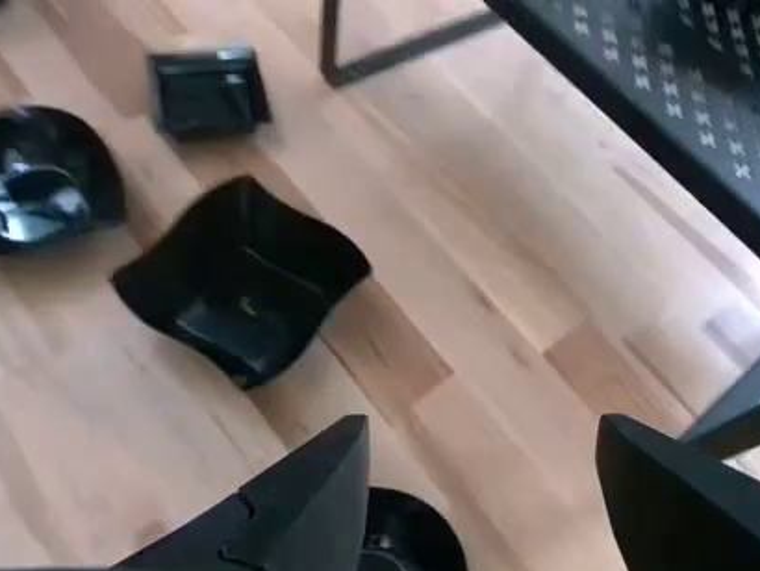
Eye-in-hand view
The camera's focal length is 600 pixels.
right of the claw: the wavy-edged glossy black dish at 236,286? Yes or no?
no
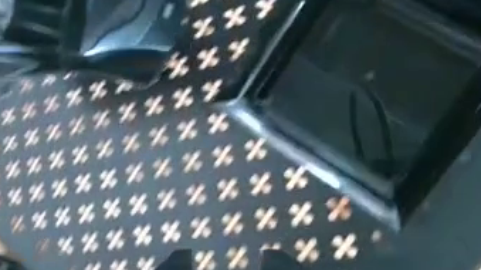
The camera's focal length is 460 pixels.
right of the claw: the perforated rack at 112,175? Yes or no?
no
